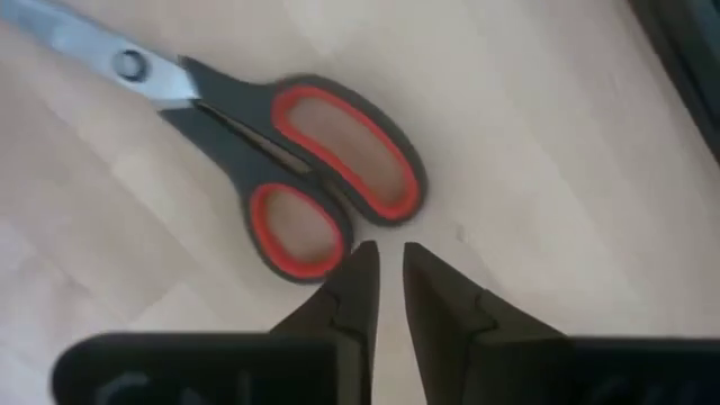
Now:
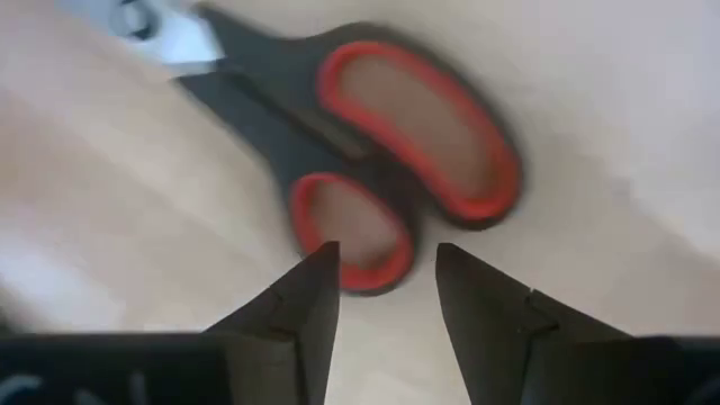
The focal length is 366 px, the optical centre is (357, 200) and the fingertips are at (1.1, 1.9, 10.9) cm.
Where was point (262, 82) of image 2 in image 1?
[229, 115]
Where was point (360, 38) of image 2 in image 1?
[304, 85]
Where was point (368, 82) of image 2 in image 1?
[310, 116]
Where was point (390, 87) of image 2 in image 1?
[324, 123]
